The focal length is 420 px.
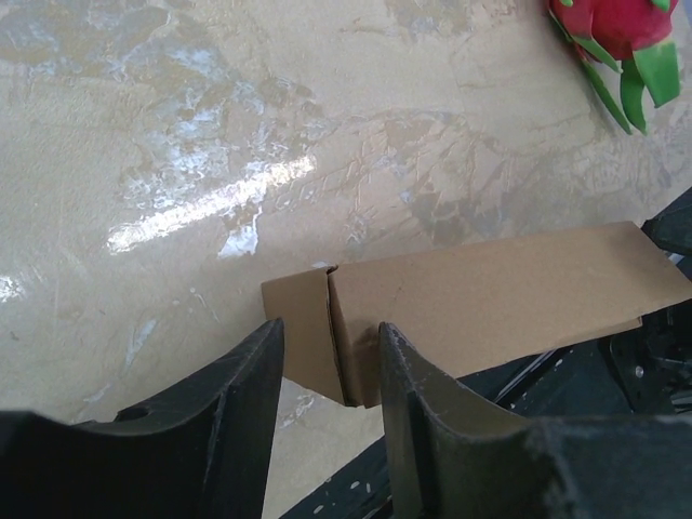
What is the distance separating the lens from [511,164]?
321 millimetres

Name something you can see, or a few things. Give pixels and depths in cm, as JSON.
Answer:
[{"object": "box", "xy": [487, 304], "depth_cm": 17.1}]

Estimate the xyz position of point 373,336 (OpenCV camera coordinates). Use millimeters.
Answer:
(7, 26, 150)

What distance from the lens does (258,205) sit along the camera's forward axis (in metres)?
0.233

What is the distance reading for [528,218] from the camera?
323mm

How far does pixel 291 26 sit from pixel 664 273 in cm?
24.9

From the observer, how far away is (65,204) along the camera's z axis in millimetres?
193

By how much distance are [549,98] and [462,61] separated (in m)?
0.092

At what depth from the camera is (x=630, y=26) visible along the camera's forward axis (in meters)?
0.310

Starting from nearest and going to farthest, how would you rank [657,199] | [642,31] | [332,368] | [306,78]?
[332,368]
[306,78]
[642,31]
[657,199]

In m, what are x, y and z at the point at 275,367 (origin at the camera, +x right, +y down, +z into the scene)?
(-0.023, 0.031, 0.127)

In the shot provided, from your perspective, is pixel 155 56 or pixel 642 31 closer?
pixel 155 56

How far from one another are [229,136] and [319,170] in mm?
54

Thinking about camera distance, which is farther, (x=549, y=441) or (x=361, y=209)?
(x=361, y=209)

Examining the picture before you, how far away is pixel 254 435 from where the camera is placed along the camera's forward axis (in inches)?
3.97

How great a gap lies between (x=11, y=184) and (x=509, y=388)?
1.032 feet

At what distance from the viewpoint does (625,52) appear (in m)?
0.328

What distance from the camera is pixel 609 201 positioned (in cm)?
37.0
